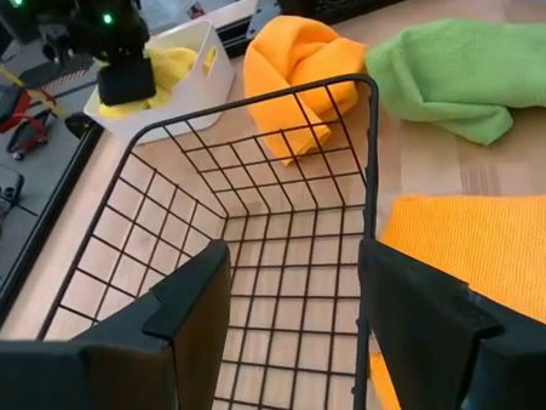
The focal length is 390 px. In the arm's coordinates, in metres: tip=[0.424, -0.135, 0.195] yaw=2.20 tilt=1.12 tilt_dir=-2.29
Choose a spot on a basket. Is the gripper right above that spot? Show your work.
Basket: at (260, 195)
Where the gripper would land: (363, 360)
Gap right in the image: about -0.091 m
Gap up in the image: about 0.208 m
Image right, in the arm's axes = (cos(yaw), sin(yaw)) = (cos(2.20), sin(2.20)) = (-0.589, 0.808)
Image up, in the arm's axes = (-sin(yaw), cos(yaw)) = (-0.808, -0.589)
Move = gap right * image right + gap up * image up = -0.091 * (-0.589, 0.808) + 0.208 * (-0.808, -0.589) = (-0.114, -0.196) m
New position = tip + move = (0.424, -0.135) + (-0.114, -0.196) = (0.310, -0.331) m
Distance to move = sqrt((-0.114)^2 + (-0.196)^2) = 0.227 m
Lined up (within 0.02 m)? 0.227 >= 0.02, so no
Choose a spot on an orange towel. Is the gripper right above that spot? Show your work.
Orange towel: at (542, 251)
Where the gripper would land: (363, 360)
Gap right in the image: about 0.106 m
Gap up in the image: about 0.075 m
Image right, in the arm's axes = (cos(yaw), sin(yaw)) = (cos(2.20), sin(2.20)) = (-0.589, 0.808)
Image up, in the arm's axes = (-sin(yaw), cos(yaw)) = (-0.808, -0.589)
Move = gap right * image right + gap up * image up = 0.106 * (-0.589, 0.808) + 0.075 * (-0.808, -0.589) = (-0.123, 0.041) m
New position = tip + move = (0.424, -0.135) + (-0.123, 0.041) = (0.301, -0.094) m
Distance to move = sqrt((-0.123)^2 + 0.041^2) = 0.130 m
Lined up (within 0.02 m)? 0.130 >= 0.02, so no
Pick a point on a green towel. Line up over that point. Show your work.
Green towel: at (460, 69)
Where the gripper would land: (363, 360)
Gap right in the image: about 0.110 m
Gap up in the image: about 0.229 m
Image right, in the arm's axes = (cos(yaw), sin(yaw)) = (cos(2.20), sin(2.20)) = (-0.589, 0.808)
Image up, in the arm's axes = (-sin(yaw), cos(yaw)) = (-0.808, -0.589)
Move = gap right * image right + gap up * image up = 0.110 * (-0.589, 0.808) + 0.229 * (-0.808, -0.589) = (-0.250, -0.046) m
New position = tip + move = (0.424, -0.135) + (-0.250, -0.046) = (0.174, -0.181) m
Distance to move = sqrt((-0.250)^2 + (-0.046)^2) = 0.254 m
Lined up before the move (within 0.02 m)? 0.254 >= 0.02, so no
